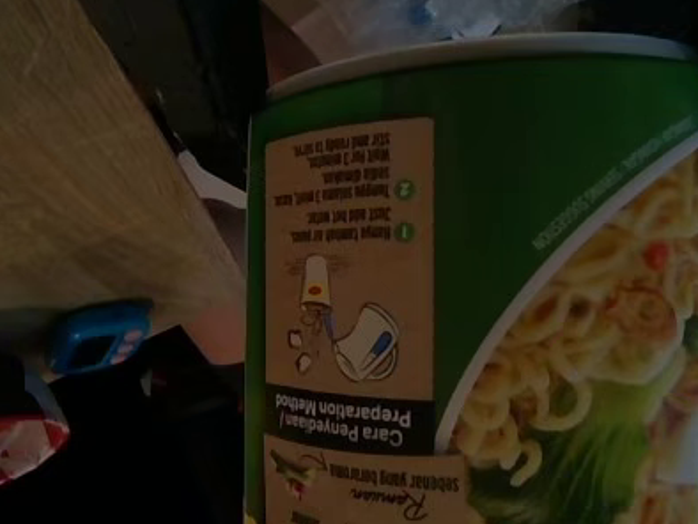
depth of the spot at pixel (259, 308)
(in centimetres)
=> 8.3 centimetres.
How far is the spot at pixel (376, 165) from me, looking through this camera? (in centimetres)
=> 7.2 centimetres.
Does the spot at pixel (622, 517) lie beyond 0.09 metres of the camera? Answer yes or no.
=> No.
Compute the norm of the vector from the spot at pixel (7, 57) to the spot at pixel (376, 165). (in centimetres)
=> 24.5 centimetres.
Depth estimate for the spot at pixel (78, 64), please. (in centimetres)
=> 28.7 centimetres.
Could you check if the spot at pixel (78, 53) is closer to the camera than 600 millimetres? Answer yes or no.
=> Yes.
